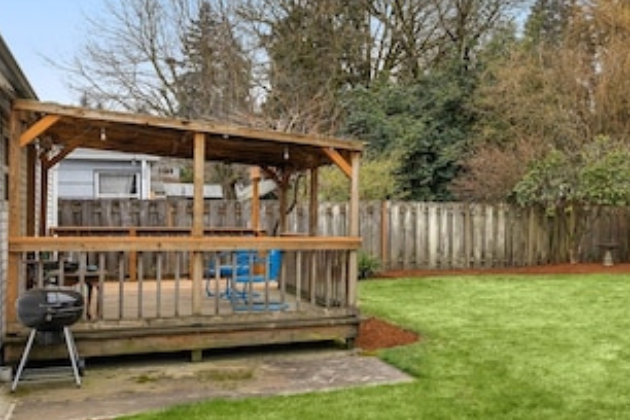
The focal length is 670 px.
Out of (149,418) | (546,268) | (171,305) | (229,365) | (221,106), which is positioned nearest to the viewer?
(149,418)

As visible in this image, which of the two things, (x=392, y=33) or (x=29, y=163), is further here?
(x=392, y=33)

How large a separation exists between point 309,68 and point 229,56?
337cm

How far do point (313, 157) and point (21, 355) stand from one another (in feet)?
13.7

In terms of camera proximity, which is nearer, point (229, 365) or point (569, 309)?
point (229, 365)

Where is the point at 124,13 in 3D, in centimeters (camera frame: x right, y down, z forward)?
(-549, -589, 2163)

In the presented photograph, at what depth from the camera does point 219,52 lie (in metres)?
21.5

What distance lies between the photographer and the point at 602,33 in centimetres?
1760

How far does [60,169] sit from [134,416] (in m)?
16.4

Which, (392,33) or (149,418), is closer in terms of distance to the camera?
(149,418)

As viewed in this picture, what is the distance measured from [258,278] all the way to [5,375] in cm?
364

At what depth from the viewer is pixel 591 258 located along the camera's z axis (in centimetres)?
1650

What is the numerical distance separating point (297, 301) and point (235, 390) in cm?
250

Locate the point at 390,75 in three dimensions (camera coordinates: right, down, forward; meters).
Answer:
(2.68, -4.72, 23.44)

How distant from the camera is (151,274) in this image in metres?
13.3

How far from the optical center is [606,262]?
1566 centimetres

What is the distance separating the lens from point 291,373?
6682 mm

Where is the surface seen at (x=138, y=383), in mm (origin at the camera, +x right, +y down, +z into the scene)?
(-1524, 1561, 6478)

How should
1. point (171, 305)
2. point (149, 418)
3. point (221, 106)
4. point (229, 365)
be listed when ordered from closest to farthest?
1. point (149, 418)
2. point (229, 365)
3. point (171, 305)
4. point (221, 106)

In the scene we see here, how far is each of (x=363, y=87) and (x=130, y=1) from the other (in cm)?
738

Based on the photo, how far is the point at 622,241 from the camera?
1646 cm

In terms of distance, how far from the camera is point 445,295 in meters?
11.6

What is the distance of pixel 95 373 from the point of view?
695 cm
